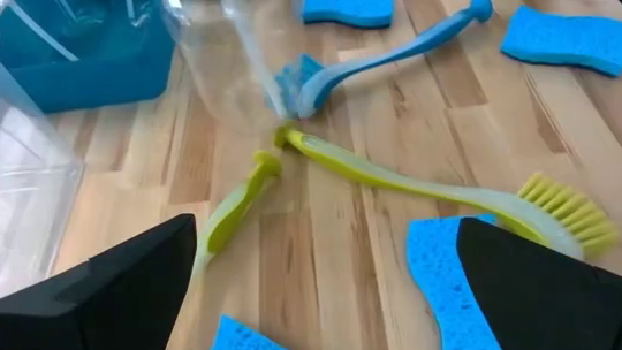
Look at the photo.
Looking at this photo, what's the depth of point column 313, row 69?
A) 22.7 centimeters
B) 36.3 centimeters
B)
Looking at this photo, what's the depth of point column 554, row 307?
A) 10.4 centimeters
B) 7.3 centimeters
B)
Looking at this photo, what's the depth of point column 349, row 84?
A) 38.8 centimeters
B) 84.7 centimeters
A)
Looking at this photo, what's the depth of point column 475, row 314?
A) 13.2 centimeters
B) 24.1 centimeters
B)
Looking at this photo, what's the depth of point column 15, row 107?
A) 27.3 centimeters
B) 14.2 centimeters
A)
